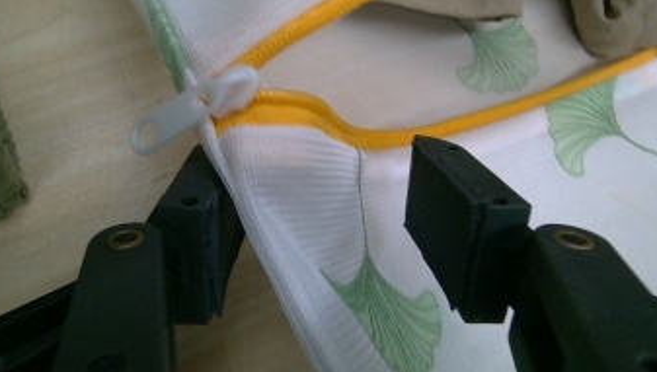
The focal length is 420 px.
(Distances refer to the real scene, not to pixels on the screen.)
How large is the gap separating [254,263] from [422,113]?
0.078m

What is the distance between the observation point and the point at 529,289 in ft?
0.249

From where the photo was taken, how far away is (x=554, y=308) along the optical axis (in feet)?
0.213

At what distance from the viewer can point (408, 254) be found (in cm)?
11.9

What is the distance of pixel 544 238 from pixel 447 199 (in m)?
0.018

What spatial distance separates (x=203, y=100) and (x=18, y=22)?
7.1cm

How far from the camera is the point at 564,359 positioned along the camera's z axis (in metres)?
0.064

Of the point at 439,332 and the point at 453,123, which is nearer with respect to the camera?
the point at 439,332

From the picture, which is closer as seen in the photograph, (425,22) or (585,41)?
(425,22)

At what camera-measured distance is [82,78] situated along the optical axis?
0.365 ft

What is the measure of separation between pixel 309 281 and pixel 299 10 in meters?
0.058

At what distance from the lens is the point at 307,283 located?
9.4 cm

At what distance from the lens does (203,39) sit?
8.6 centimetres

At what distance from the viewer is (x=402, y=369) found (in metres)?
0.102

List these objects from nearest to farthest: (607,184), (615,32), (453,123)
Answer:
(453,123), (607,184), (615,32)

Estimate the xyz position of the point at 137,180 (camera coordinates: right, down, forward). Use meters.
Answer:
(-0.051, -0.002, 0.109)

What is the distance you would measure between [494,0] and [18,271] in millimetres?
178

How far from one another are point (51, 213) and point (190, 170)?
4.5 centimetres

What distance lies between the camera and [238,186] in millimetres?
85

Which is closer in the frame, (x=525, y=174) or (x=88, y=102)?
(x=88, y=102)

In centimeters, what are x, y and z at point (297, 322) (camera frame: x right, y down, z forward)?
(-0.7, 3.0, 9.3)

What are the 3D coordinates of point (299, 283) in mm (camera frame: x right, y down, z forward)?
(-7, 21, 93)

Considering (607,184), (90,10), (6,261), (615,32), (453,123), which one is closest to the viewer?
(6,261)
